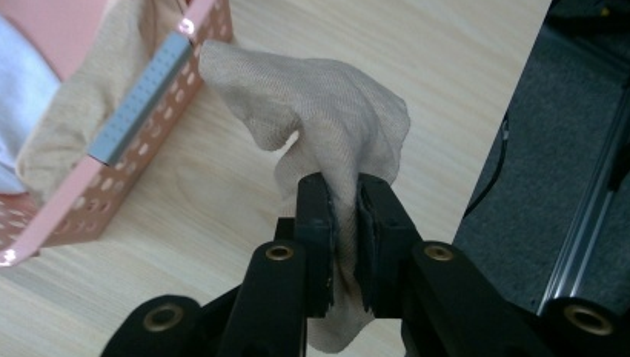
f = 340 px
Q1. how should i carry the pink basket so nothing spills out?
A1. keep it level and hold it from both sides so the fabric stays inside.

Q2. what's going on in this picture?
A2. a black gripper is holding a piece of beige knitted fabric over a light wood table, next to a pink basket with more fabric in it.

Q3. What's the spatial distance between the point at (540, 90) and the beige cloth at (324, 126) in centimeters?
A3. 121.1 cm.

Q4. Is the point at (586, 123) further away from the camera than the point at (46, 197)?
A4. Yep.

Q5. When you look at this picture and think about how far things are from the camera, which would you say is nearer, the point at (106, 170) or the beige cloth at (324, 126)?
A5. The beige cloth at (324, 126).

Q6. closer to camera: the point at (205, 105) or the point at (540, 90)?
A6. The point at (205, 105).

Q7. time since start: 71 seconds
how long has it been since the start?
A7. 71 seconds

